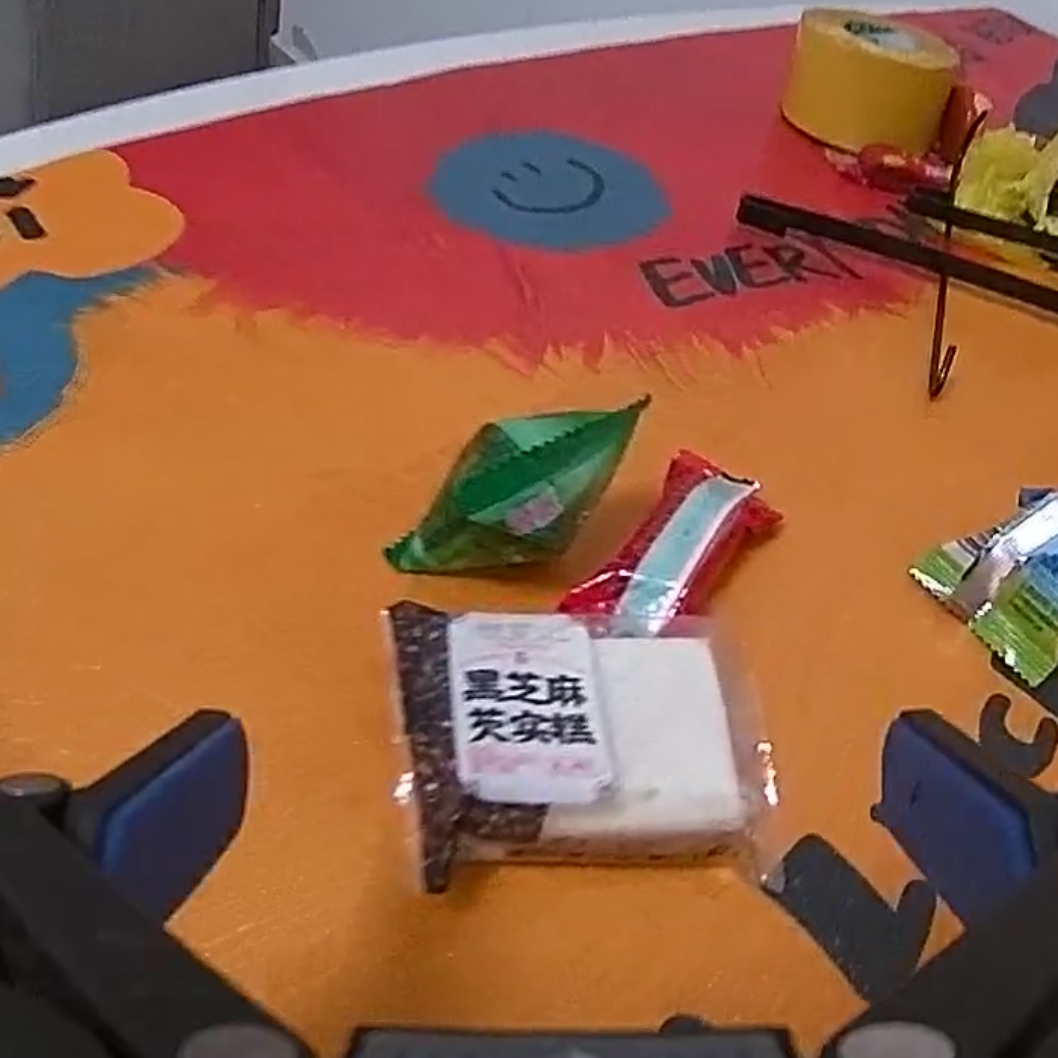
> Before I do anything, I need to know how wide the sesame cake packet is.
53 mm
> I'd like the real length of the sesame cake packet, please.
77 mm
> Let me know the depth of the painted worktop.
287 mm
